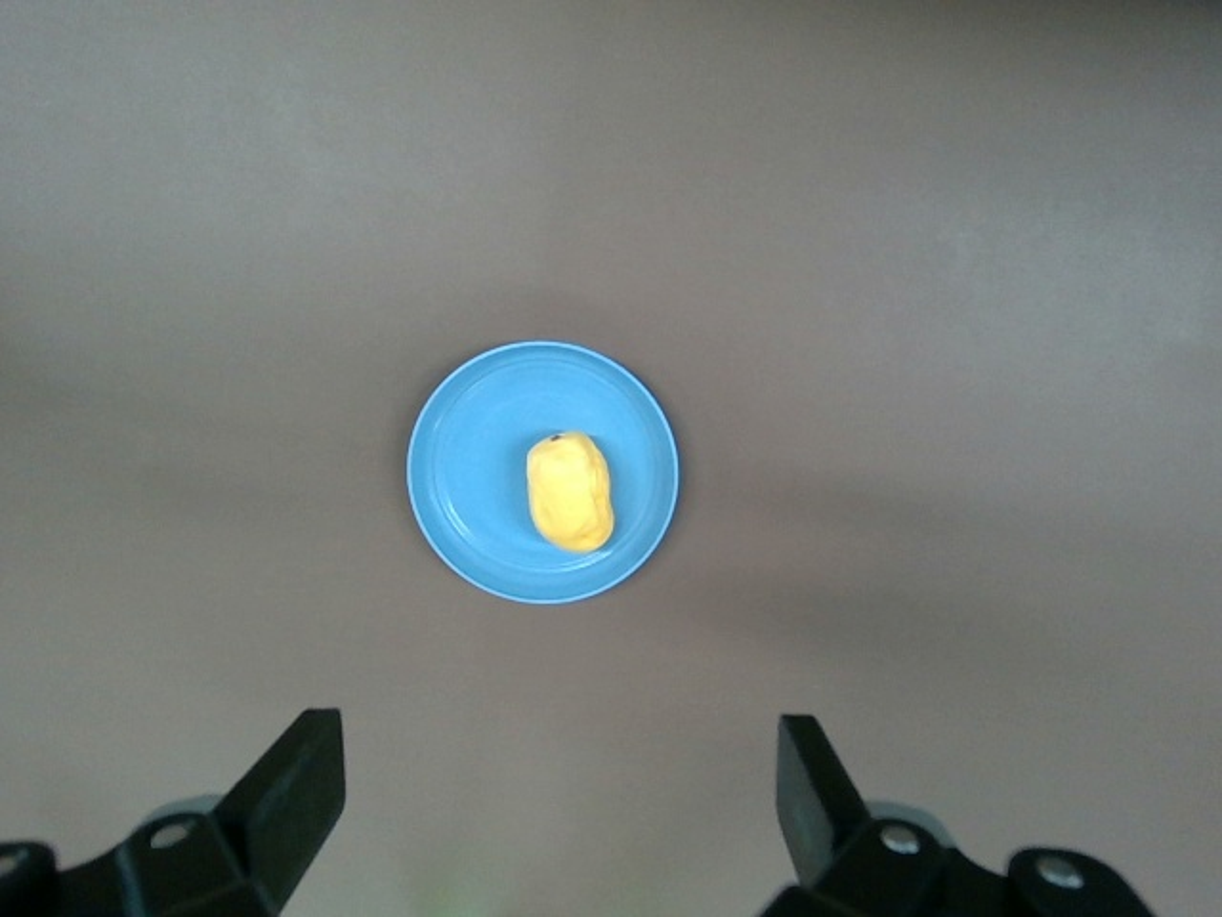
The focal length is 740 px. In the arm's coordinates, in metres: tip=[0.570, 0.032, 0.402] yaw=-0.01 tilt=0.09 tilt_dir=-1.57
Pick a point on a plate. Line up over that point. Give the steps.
Plate: at (461, 497)
Spot straight below the gripper: (595, 434)
Offset right in the image ≈ -0.104 m
Offset up in the image ≈ -0.048 m
Image right, in the arm's axes = (cos(yaw), sin(yaw)) = (cos(-0.01), sin(-0.01)) = (1.000, -0.010)
Image up, in the arm's axes = (-sin(yaw), cos(yaw)) = (0.010, 1.000)
Move = offset right × image right + offset up × image up = -0.104 × (1.000, -0.010) + (-0.048) × (0.010, 1.000) = (-0.104, -0.047) m
Target = tip + move = (0.570, 0.032) + (-0.104, -0.047) = (0.466, -0.015) m
Length of the move = √((-0.104)² + (-0.047)²) = 0.114 m
Lined up to begin with (within 0.02 m)? 0.114 ≥ 0.02, so no
